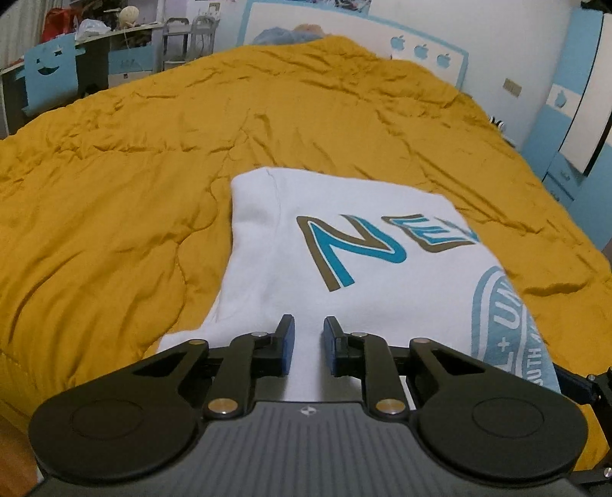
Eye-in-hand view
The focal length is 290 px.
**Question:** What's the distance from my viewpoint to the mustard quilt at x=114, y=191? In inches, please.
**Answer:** 9.9 inches from the camera.

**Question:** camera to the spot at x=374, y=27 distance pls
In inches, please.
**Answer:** About 51.3 inches from the camera.

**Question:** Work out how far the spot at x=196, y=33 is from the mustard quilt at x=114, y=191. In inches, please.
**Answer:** The distance is about 68.9 inches.

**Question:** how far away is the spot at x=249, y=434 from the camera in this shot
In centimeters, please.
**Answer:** I'd estimate 5.1 centimeters.

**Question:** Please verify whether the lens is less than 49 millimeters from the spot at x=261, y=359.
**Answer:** No

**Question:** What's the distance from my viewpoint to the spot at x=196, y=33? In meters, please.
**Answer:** I'd estimate 1.265 meters.

